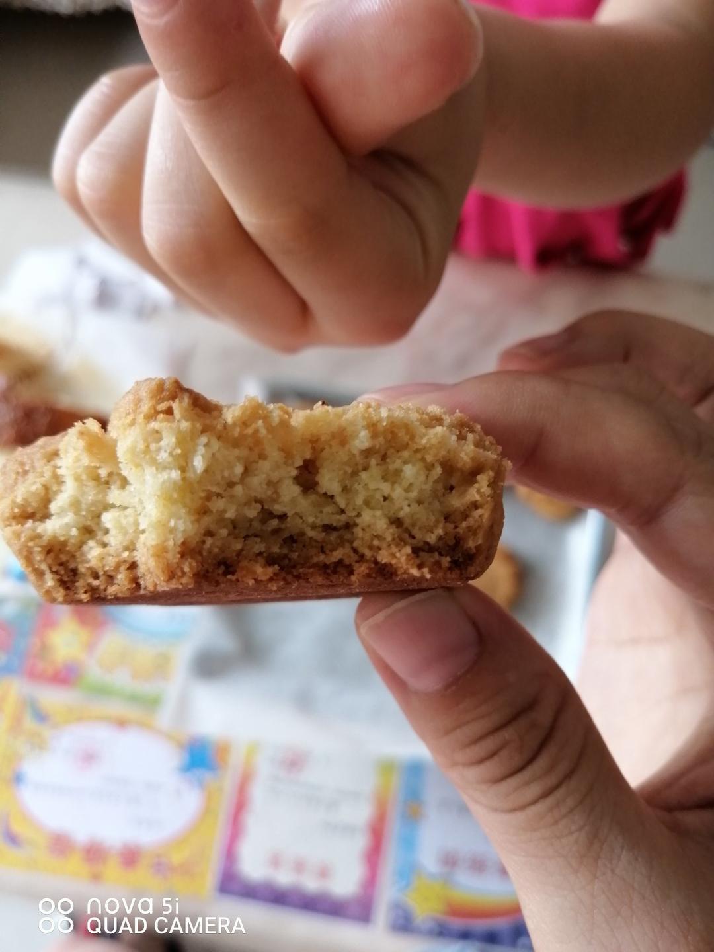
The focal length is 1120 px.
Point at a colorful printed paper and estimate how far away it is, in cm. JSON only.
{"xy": [447, 869], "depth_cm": 37.3}
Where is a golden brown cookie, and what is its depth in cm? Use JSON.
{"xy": [502, 578], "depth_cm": 41.4}
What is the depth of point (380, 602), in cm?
27.5
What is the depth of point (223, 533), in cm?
23.5
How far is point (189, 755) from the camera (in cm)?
38.9
